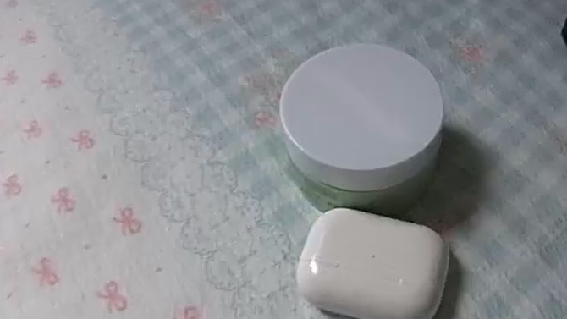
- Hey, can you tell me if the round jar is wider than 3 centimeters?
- yes
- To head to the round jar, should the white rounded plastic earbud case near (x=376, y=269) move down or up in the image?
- up
